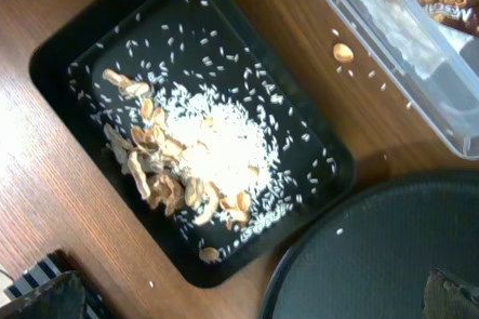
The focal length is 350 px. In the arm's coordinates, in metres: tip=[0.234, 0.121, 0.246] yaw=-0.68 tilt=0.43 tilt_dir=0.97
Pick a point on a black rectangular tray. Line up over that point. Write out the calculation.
Black rectangular tray: at (87, 49)
Spot straight below the gripper: (264, 191)
Error right in the image ≈ -0.178 m
Error up in the image ≈ 0.140 m
Image right, in the arm's axes = (cos(yaw), sin(yaw)) = (cos(-0.68), sin(-0.68)) = (0.778, -0.629)
Image up, in the arm's axes = (-sin(yaw), cos(yaw)) = (0.629, 0.778)
Move = error right × image right + error up × image up = -0.178 × (0.778, -0.629) + 0.140 × (0.629, 0.778) = (-0.050, 0.221) m
Target = tip + move = (0.234, 0.121) + (-0.050, 0.221) = (0.184, 0.342) m
Length of the move = √((-0.050)² + 0.221²) = 0.227 m
Already lined up (within 0.02 m)? 0.227 ≥ 0.02, so no
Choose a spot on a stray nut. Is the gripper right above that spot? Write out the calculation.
Stray nut: at (344, 55)
Spot straight below the gripper: (264, 191)
Error right in the image ≈ 0.078 m
Error up in the image ≈ 0.135 m
Image right, in the arm's axes = (cos(yaw), sin(yaw)) = (cos(-0.68), sin(-0.68)) = (0.778, -0.629)
Image up, in the arm's axes = (-sin(yaw), cos(yaw)) = (0.629, 0.778)
Move = error right × image right + error up × image up = 0.078 × (0.778, -0.629) + 0.135 × (0.629, 0.778) = (0.146, 0.056) m
Target = tip + move = (0.234, 0.121) + (0.146, 0.056) = (0.380, 0.177) m
Length of the move = √(0.146² + 0.056²) = 0.156 m
Lined up (within 0.02 m)? 0.156 ≥ 0.02, so no
